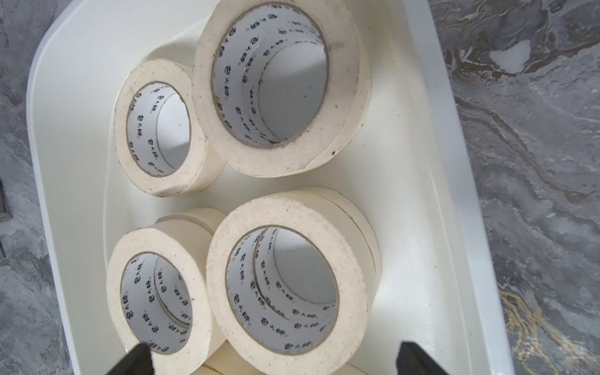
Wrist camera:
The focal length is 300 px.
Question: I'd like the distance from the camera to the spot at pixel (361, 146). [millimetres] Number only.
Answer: 242

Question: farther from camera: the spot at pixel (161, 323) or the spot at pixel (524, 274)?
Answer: spot at pixel (161, 323)

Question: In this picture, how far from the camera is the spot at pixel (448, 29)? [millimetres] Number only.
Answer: 217

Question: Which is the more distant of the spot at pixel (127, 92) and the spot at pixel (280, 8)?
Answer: spot at pixel (127, 92)

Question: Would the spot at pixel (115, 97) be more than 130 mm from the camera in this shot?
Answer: Yep.

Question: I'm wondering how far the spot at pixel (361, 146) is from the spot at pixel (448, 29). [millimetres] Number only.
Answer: 93

